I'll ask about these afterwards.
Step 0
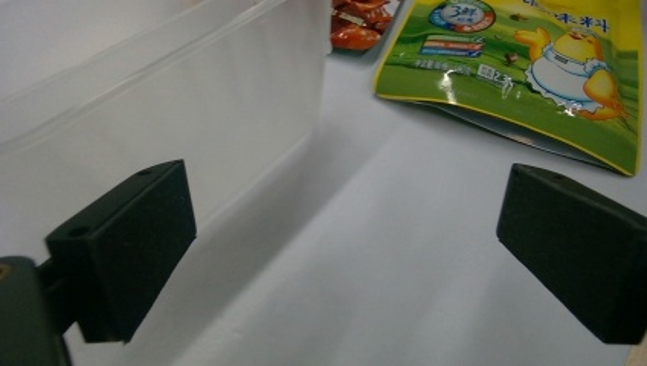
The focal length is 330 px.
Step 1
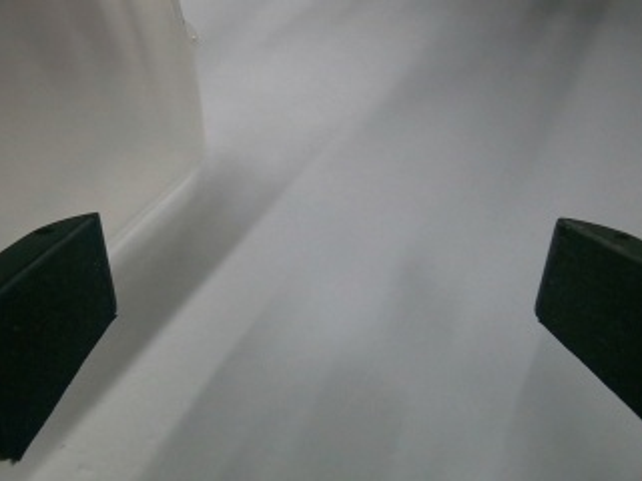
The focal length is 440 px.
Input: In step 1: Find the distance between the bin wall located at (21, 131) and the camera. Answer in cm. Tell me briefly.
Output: The bin wall located at (21, 131) is at a depth of 10cm.
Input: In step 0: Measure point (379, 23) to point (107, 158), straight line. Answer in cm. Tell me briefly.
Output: Measured in 3D, the distance from point (379, 23) to point (107, 158) is 21cm.
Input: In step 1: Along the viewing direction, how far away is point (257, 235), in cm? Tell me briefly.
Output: The distance from the camera to point (257, 235) is 16cm.
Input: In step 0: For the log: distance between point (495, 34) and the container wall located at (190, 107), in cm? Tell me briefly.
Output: The container wall located at (190, 107) lies at a distance from point (495, 34) of about 19cm.
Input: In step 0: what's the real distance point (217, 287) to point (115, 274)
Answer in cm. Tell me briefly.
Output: Taking depth into account, point (217, 287) and point (115, 274) are 9cm apart.
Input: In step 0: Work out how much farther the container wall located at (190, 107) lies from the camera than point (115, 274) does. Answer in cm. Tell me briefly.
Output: The range offset of the container wall located at (190, 107) beyond point (115, 274) is 4cm.
